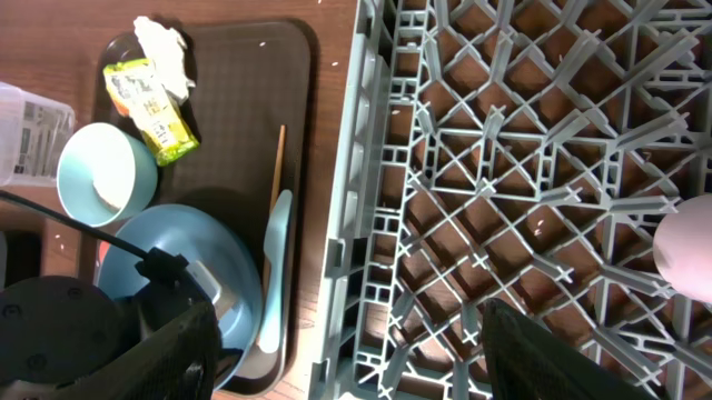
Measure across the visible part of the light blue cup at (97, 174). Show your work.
Real size ≈ 12.1 cm
Endpoints: (61, 156), (149, 200)
Size in pixels = √((149 − 61)² + (200 − 156)²) = 98 px
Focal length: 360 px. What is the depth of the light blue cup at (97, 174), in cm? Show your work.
Depth = focal length × real size / size in pixels = 360 × 12.1 / 98 = 44.4 cm
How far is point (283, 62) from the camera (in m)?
0.401
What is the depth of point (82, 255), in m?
0.470
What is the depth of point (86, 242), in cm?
46.9
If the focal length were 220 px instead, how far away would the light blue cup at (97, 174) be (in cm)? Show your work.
Depth = focal length × real size / size in pixels = 220 × 12.1 / 98 = 27.2 cm
